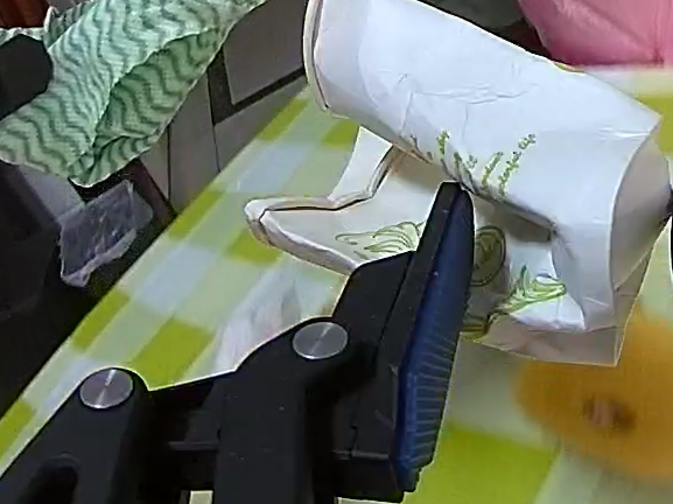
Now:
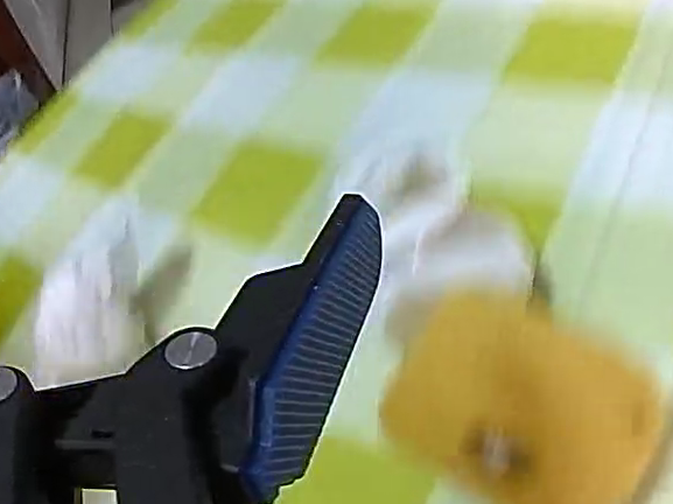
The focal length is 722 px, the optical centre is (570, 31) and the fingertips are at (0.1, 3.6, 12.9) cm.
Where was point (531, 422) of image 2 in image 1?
[632, 386]
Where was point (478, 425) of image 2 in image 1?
[590, 396]
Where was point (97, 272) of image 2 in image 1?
[270, 322]
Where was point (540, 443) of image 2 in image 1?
[638, 403]
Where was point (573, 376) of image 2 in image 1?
[659, 350]
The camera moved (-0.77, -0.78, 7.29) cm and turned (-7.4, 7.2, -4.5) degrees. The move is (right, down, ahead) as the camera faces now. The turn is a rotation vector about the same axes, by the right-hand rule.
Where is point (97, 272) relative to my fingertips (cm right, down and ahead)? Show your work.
Match in image 1: (270, 322)
Lens distortion: too large to triangulate
Depth by eye ≈ 22.7 cm
Right of the camera ≈ -18.6 cm
Down from the camera ≈ 9.5 cm
From the fingertips = (right, down, depth) - fingertips = (-18.6, 9.5, 22.7) - (0.1, 3.6, 12.9) = (-18.7, 5.9, 9.8) cm
Between the fingers? no
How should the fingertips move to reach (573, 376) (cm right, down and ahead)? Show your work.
Match in image 1: (659, 350)
Lens distortion: significant, but it mostly cancels in the depth
Without the rotation = (659, 350) rotated by (7.4, -7.2, 4.5) degrees = (545, 245)
Shift in y = 245 - 376 = -131 px
Pixels from centre = 245 - 31 = 214 px
Depth = (focal length * move down - pixels from centre * move ahead) / shift = (722 * (-0.78) - 214 * 7.29) / (-131) = (-563.16 - 1560.06) / (-131) = -2123.22 / (-131) = 16.2 cm
Right of the camera ≈ 0.1 cm
Down from the camera ≈ 8.4 cm
From the fingertips = (right, down, depth) - fingertips = (0.1, 8.4, 16.2) - (0.1, 3.6, 12.9) = (0.0, 4.8, 3.3) cm
Between the fingers? no
